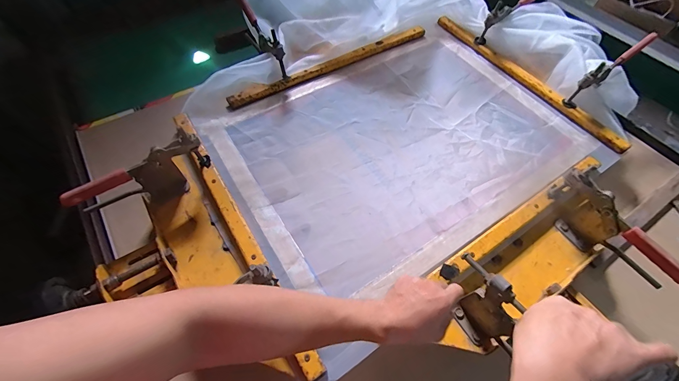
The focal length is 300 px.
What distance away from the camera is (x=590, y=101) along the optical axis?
2.356 ft

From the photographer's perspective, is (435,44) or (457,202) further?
(435,44)

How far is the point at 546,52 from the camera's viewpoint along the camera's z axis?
78.0 cm

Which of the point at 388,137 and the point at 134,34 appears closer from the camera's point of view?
the point at 388,137

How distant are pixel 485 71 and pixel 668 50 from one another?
0.841 metres

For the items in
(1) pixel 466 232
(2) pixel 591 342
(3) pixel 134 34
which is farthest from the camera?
(3) pixel 134 34

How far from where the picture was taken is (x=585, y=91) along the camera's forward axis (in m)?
0.725

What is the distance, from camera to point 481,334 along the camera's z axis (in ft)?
1.597

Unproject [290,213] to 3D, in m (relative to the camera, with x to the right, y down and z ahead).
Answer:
(-0.095, 0.044, 0.580)

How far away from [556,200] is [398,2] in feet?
1.973

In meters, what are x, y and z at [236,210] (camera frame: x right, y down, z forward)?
(-0.193, 0.037, 0.566)

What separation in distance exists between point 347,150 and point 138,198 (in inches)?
16.98

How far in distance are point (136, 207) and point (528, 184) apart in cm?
79.5

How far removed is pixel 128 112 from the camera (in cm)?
81.4

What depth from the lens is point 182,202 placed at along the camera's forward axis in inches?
23.60

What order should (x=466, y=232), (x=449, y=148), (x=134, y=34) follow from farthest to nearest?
(x=134, y=34) > (x=449, y=148) > (x=466, y=232)

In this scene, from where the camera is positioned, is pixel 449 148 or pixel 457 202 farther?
pixel 449 148

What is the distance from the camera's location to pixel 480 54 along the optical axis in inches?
33.36

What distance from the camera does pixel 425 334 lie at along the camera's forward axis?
39.5cm

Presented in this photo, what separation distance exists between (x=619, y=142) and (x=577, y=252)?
0.309 m

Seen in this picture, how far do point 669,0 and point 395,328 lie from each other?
5.281ft

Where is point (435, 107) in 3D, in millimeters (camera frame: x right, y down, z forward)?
(240, -210, 757)

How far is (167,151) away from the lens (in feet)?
1.789
